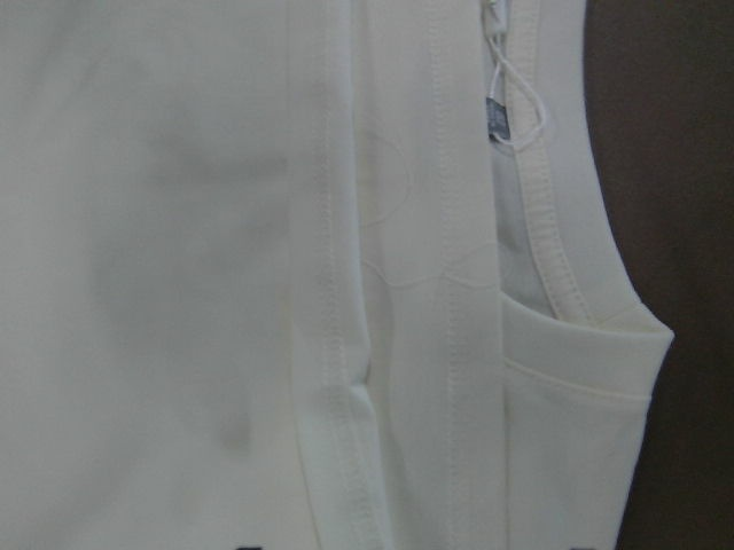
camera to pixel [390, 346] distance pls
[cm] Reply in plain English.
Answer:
The distance between the lens and pixel [390, 346] is 20.1 centimeters.
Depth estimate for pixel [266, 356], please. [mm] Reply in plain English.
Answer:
From the lens, pixel [266, 356] is about 210 millimeters away.
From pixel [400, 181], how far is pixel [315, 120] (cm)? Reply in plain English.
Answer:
The distance from pixel [400, 181] to pixel [315, 120] is 4.5 centimeters.
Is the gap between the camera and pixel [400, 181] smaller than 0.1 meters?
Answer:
Nope
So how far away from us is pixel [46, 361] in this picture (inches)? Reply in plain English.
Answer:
Seen from the camera, pixel [46, 361] lies at a depth of 8.9 inches.
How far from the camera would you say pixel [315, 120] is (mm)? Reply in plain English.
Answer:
Pixel [315, 120] sits 219 millimeters from the camera.
